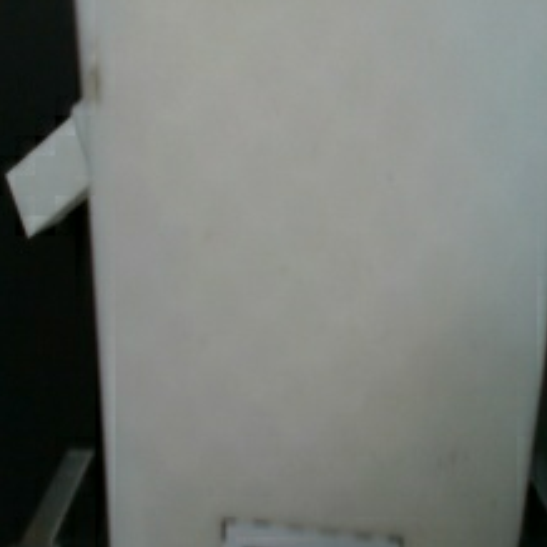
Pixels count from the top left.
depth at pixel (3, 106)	22.4 centimeters
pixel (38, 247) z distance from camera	23.3 centimeters
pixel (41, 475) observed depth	25.2 centimeters
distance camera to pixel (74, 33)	21.7 centimeters
